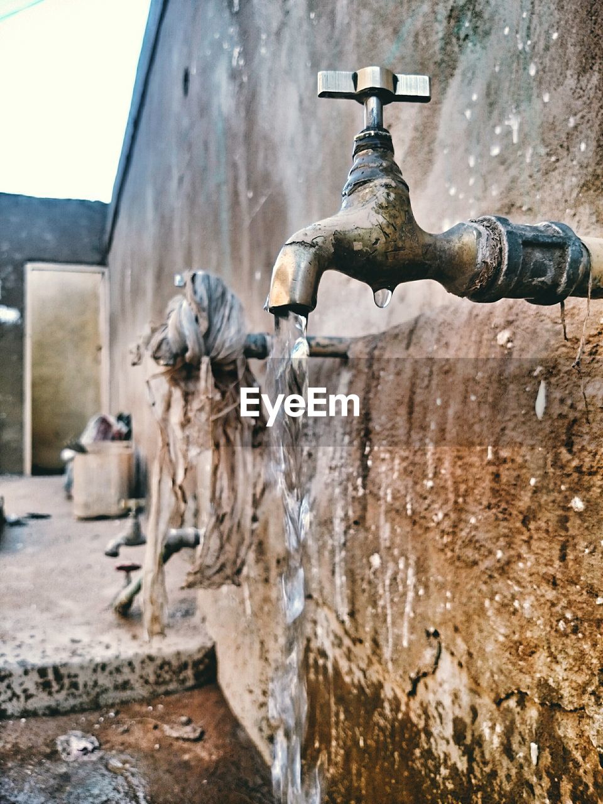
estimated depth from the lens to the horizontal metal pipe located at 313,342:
67 centimetres.
